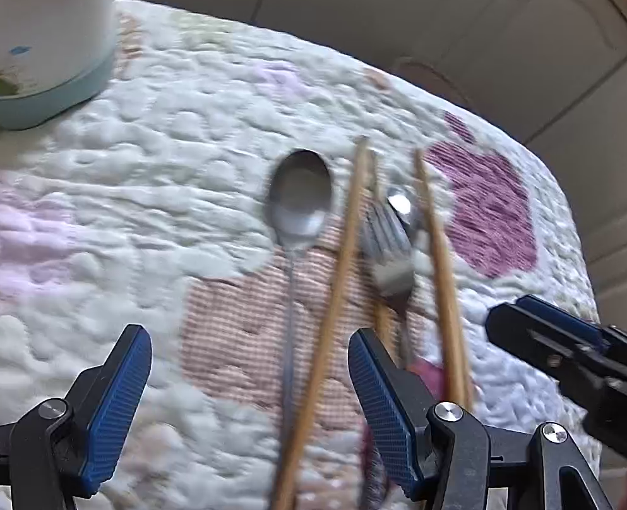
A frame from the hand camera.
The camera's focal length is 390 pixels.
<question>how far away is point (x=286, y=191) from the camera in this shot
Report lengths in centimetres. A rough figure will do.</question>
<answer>19 cm.</answer>
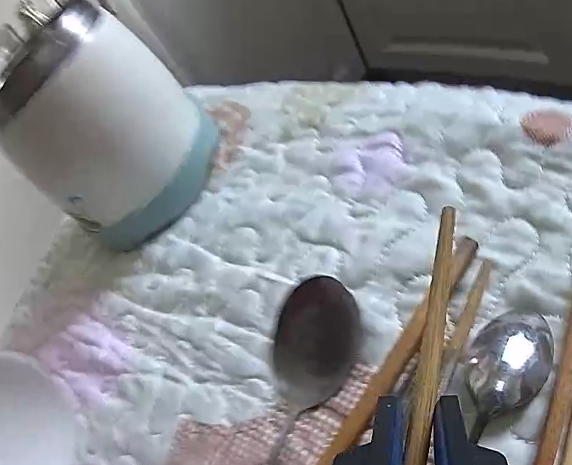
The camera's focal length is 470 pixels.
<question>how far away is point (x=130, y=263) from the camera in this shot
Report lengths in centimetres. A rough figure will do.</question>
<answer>27 cm.</answer>
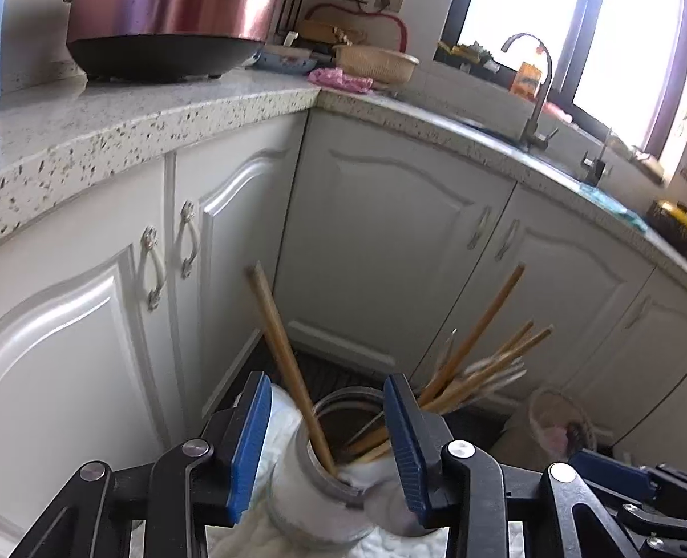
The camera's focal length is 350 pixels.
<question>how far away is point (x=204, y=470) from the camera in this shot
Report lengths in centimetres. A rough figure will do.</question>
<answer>7 cm.</answer>
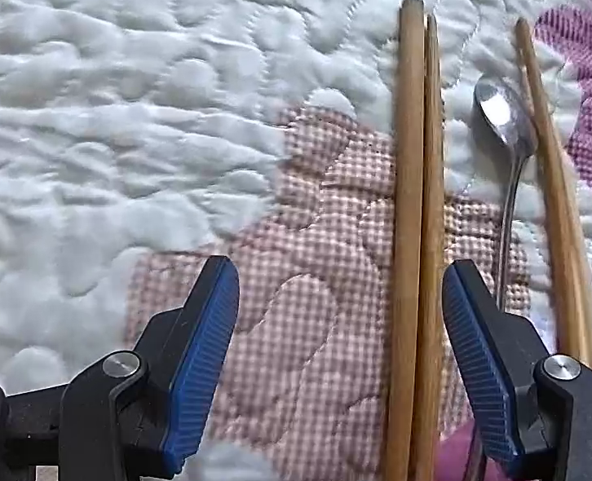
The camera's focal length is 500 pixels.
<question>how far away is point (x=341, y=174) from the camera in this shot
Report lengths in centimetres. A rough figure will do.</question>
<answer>16 cm.</answer>
